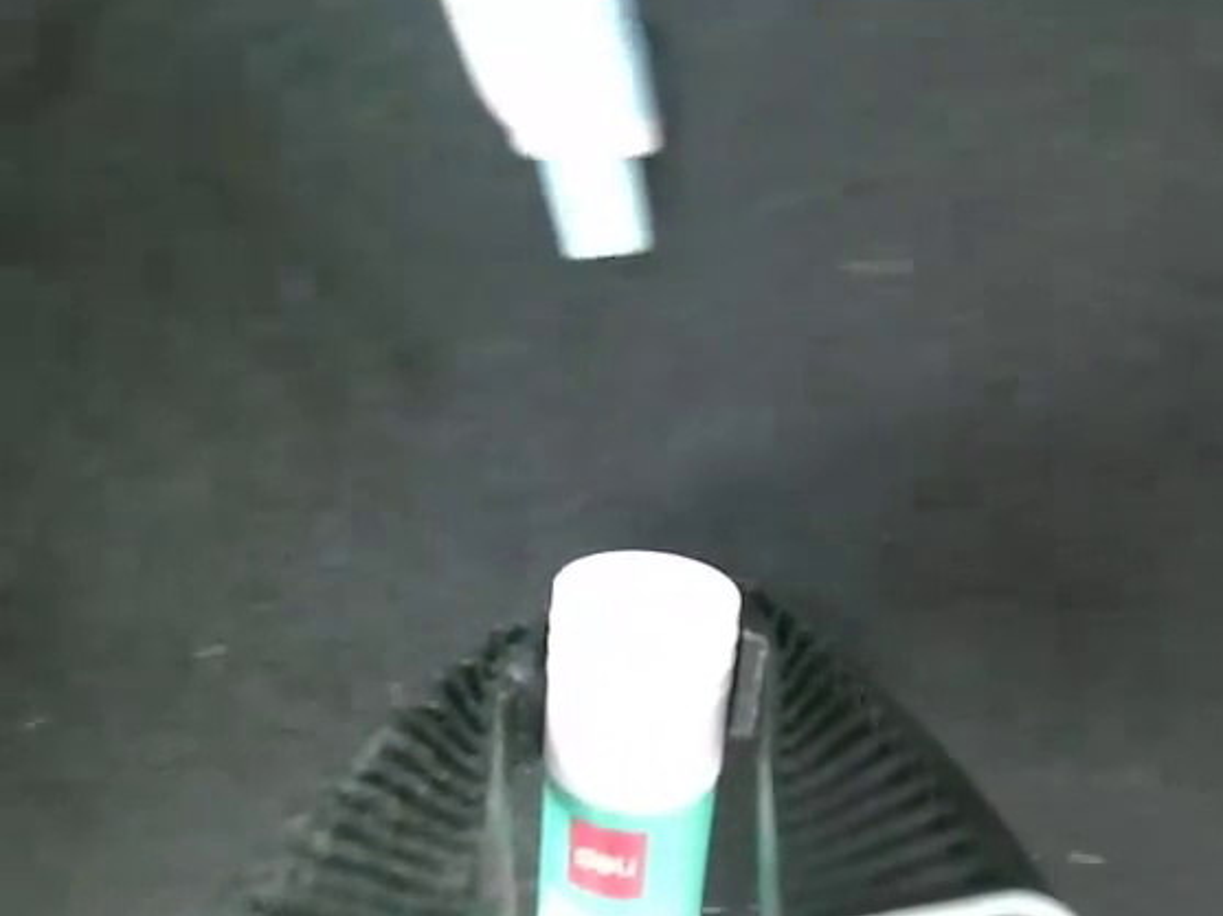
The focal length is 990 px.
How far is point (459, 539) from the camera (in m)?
0.134
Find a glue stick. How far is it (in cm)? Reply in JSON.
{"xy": [633, 866], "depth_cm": 12.0}
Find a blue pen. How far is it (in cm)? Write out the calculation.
Position in the image: (574, 117)
Edge pixels: (503, 127), (653, 91)
Span in pixels = sqrt((653 - 503)^2 + (127 - 91)^2) = 154 px
Physical span: about 1.7 cm
Distance from the camera = focal length * physical span / span in pixels = 990 * 1.7 / 154 = 10.9 cm
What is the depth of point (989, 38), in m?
0.105
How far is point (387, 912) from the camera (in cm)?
8.3
